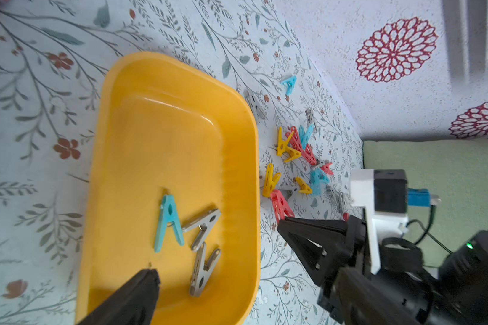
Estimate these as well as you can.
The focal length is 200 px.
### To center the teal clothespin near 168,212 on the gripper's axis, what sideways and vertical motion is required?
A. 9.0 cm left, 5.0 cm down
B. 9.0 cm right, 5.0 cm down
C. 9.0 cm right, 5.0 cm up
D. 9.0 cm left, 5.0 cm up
A.

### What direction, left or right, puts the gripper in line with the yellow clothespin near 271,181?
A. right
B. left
A.

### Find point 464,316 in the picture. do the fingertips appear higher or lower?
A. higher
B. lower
A.

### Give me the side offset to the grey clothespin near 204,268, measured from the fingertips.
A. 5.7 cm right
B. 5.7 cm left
B.

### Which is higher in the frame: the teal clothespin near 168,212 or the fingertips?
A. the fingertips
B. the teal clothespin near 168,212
B.

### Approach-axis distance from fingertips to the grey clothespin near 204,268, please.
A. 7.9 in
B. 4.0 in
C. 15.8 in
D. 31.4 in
B.

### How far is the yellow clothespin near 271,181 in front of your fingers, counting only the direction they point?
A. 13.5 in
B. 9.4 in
B.

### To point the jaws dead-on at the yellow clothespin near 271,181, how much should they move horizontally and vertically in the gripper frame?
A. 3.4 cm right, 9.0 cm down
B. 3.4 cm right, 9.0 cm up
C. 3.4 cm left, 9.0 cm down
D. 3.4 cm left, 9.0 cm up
A.

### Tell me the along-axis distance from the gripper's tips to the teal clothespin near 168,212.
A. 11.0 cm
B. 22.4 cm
A.

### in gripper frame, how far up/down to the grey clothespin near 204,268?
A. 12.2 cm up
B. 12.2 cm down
B.

